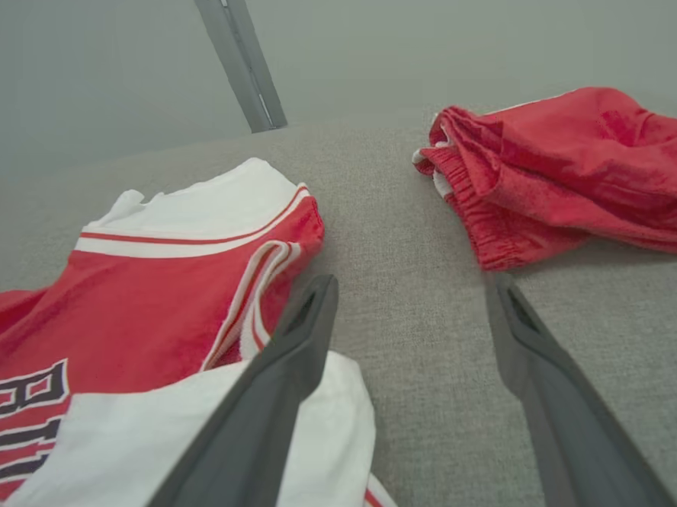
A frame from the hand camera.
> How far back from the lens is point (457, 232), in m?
0.22 meters
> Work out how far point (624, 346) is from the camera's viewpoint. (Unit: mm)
149 millimeters
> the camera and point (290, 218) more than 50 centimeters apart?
No
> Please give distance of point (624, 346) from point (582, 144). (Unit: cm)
10 centimeters
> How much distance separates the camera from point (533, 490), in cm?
13 centimeters
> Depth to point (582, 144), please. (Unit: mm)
168 millimeters
